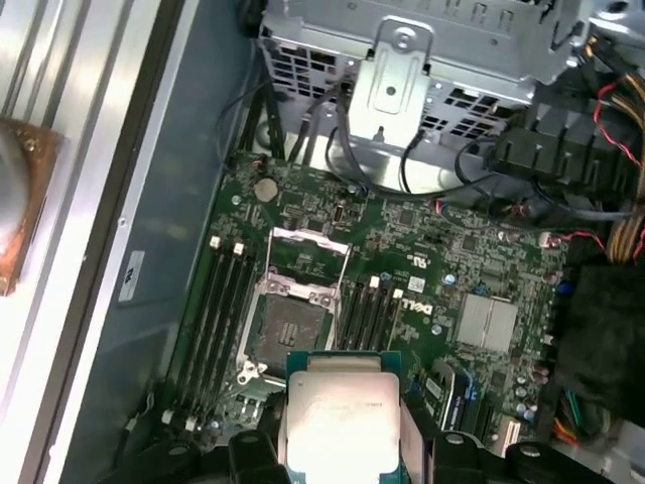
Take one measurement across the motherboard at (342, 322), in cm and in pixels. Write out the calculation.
Real span ≈ 30.5 cm
Edge pixels: (193, 284), (544, 375)
Apparent span = √((544 - 193)² + (375 - 284)²) = 363 px
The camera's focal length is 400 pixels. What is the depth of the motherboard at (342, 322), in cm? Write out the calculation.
Distance from the camera = focal length · real span / apparent span = 400 · 30.5 / 363 = 33.6 cm
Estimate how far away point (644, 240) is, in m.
0.27
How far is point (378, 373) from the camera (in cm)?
15.3
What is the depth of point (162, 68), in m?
0.20
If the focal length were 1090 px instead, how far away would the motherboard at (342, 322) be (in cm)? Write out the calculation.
Distance from the camera = focal length · real span / apparent span = 1090 · 30.5 / 363 = 91.6 cm
